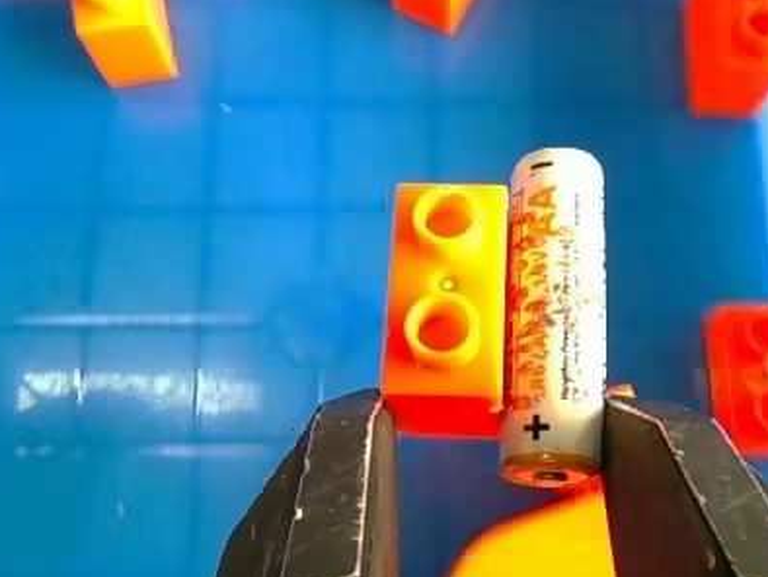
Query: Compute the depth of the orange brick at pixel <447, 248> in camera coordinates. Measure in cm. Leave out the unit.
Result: 10.2
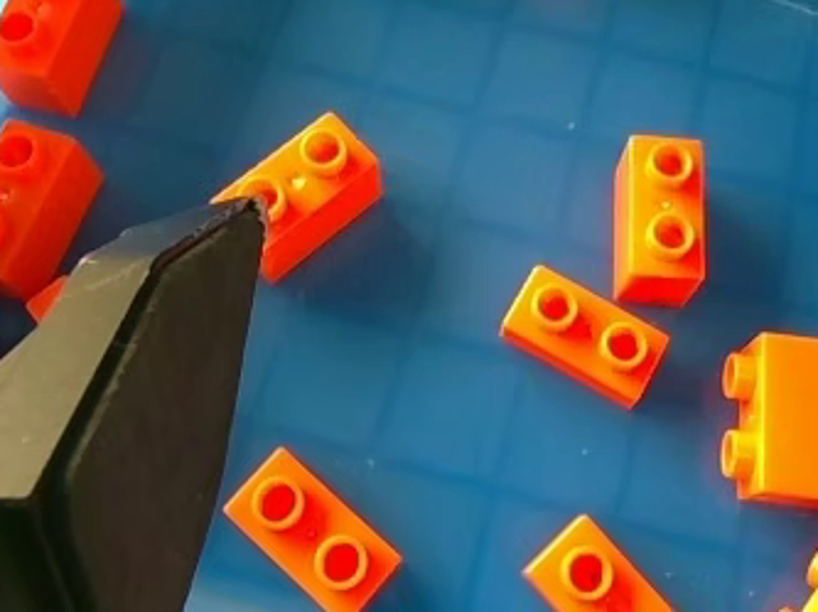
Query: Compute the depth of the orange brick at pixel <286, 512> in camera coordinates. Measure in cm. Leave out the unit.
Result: 16.6
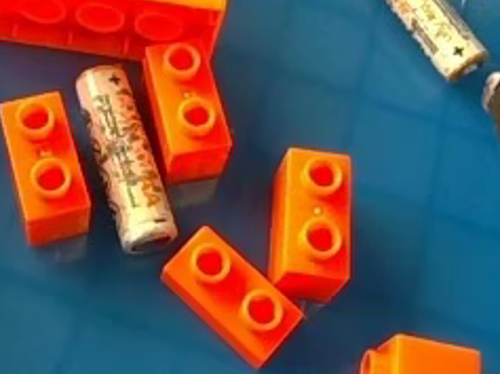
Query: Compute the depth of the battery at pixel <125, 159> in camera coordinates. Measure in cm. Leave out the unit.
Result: 19.2
